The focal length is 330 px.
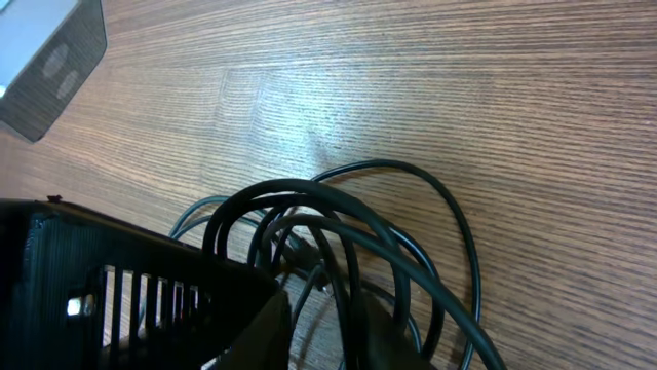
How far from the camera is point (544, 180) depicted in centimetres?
13.1

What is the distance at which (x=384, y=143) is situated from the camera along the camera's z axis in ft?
0.549

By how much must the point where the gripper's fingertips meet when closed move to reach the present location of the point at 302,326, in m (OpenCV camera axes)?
(-0.012, 0.041, 0.082)

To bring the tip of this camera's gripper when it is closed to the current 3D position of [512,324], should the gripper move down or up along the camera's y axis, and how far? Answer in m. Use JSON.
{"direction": "down", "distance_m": 0.020}

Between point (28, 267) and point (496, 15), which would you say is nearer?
point (28, 267)

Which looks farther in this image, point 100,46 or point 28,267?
point 100,46

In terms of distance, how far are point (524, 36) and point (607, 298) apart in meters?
0.108

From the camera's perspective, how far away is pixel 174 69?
0.868 ft

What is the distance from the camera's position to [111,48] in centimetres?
32.1

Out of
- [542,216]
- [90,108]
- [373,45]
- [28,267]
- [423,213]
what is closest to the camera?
[28,267]

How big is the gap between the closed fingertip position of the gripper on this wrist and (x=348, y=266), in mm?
58

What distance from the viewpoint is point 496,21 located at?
148 mm

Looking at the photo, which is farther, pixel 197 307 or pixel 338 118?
pixel 338 118

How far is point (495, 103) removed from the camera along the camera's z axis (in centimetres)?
14.4

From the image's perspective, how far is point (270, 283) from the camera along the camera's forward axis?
0.126 m

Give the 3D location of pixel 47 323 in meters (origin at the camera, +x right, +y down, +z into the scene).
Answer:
(-0.065, 0.033, 0.078)

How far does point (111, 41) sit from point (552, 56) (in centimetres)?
36.7

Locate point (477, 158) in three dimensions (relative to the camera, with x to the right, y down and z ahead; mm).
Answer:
(67, -11, 145)

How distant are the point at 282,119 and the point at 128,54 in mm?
201

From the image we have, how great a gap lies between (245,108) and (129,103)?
142 mm

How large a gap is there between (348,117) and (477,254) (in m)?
0.092

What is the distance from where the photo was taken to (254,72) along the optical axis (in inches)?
8.62

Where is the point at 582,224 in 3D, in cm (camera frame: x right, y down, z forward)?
(9.6, 1.5, 12.3)

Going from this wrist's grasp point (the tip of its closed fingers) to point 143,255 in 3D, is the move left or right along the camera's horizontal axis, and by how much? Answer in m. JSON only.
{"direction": "left", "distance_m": 0.052}

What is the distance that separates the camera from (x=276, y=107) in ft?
0.674

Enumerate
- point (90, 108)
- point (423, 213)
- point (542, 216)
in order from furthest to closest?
1. point (90, 108)
2. point (423, 213)
3. point (542, 216)

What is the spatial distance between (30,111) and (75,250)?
39 millimetres
